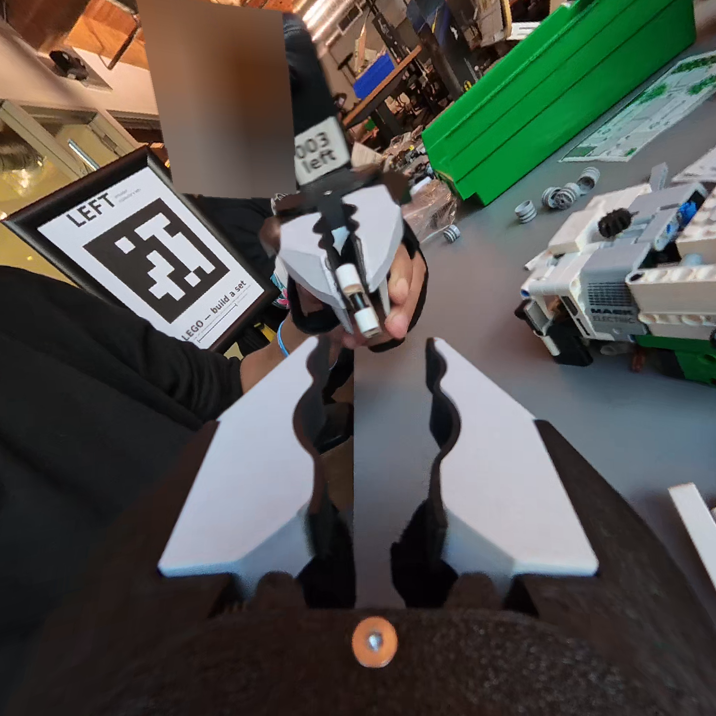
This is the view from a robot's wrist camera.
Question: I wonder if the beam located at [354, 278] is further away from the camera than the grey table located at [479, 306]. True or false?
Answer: False

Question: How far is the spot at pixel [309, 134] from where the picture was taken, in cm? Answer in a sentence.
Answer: The range from the camera to the spot at pixel [309, 134] is 24.9 cm.

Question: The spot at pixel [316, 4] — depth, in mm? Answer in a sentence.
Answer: The estimated depth of the spot at pixel [316, 4] from the camera is 4954 mm.

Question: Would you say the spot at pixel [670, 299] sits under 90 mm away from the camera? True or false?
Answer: False

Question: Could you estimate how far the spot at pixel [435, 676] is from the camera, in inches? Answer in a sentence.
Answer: The distance between the lens and the spot at pixel [435, 676] is 1.7 in.

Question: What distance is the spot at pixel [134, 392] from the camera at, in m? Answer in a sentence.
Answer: The distance from the camera to the spot at pixel [134, 392] is 0.356 m.

